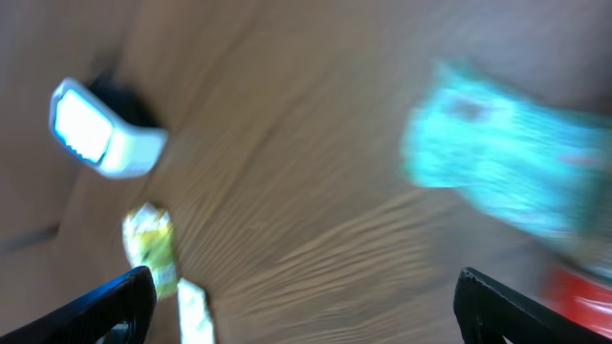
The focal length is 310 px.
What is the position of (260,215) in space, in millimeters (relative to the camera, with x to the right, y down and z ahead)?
(-48, 50, 347)

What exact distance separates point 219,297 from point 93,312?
399 millimetres

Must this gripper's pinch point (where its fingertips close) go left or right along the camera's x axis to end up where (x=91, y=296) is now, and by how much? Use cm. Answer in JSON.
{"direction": "left", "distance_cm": 4.9}

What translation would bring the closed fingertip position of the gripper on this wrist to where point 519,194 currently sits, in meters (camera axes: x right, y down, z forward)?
(0.138, -0.020, 0.100)

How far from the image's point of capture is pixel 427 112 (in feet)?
0.696

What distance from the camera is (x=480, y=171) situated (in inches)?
7.98

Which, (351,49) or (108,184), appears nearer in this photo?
(351,49)

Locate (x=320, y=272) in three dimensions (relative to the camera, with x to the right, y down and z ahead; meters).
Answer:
(0.018, 0.104, 0.314)

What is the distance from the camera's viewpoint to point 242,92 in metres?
0.322

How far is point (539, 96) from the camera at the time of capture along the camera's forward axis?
18.2 centimetres

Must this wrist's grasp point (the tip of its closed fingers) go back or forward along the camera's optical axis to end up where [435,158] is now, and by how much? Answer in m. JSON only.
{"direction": "forward", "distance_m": 0.124}

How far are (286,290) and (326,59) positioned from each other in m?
0.248

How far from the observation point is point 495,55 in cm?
19.0

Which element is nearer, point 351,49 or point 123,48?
point 351,49

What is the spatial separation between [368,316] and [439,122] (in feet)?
0.625

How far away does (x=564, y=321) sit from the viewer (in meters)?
0.062

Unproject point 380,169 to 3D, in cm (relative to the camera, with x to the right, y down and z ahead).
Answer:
(6.2, -0.1, 25.2)

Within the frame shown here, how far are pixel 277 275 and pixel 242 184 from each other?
0.363 ft

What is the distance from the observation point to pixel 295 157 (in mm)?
300

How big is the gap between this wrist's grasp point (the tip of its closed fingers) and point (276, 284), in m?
0.280

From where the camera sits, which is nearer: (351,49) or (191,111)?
(351,49)

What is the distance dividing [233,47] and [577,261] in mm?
326

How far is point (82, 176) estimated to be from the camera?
0.635 meters

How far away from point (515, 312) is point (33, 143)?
2.326 ft

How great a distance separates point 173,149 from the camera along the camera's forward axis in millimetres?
419

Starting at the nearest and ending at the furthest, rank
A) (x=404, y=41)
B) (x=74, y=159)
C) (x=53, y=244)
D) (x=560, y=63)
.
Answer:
(x=560, y=63)
(x=404, y=41)
(x=74, y=159)
(x=53, y=244)

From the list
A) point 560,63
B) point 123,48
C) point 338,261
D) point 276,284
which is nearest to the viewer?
point 560,63
